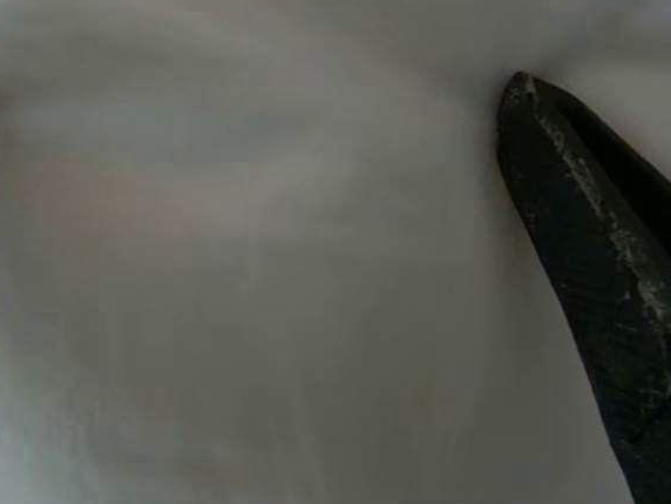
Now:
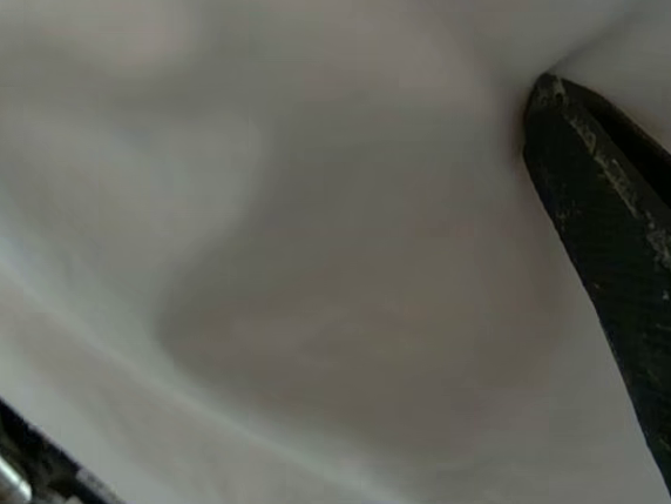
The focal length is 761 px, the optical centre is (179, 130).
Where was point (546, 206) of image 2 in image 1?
on the gripper
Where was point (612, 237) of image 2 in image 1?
on the gripper
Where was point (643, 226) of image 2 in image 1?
on the gripper
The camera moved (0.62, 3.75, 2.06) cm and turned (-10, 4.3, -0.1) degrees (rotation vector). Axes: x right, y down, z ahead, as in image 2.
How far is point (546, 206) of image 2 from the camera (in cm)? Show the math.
Same point in image 1: it moves with the camera, so can't triangulate
Estimated depth ≈ 11.4 cm
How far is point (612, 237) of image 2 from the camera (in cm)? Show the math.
Same point in image 1: it moves with the camera, so can't triangulate
Estimated depth ≈ 9.4 cm
